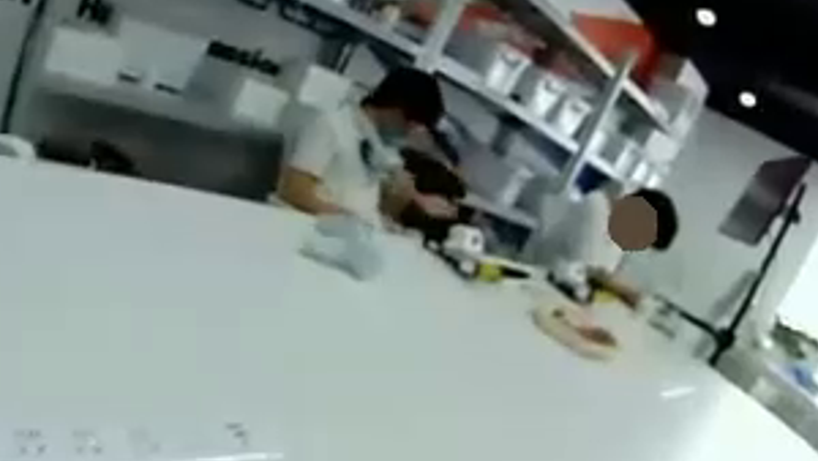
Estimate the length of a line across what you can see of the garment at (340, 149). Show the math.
Actual size: about 31.7 cm
Endpoints: (309, 123), (380, 183)
Size in pixels = sqrt((380 - 309)^2 + (183 - 123)^2) = 93 px
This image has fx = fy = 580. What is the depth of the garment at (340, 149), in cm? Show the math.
Depth = focal length * actual size / size in pixels = 580 * 31.7 / 93 = 197.7 cm
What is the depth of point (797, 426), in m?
2.461
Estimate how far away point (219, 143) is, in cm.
252.9
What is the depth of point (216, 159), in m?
2.583
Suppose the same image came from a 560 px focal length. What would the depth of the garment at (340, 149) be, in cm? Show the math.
Depth = focal length * actual size / size in pixels = 560 * 31.7 / 93 = 190.9 cm
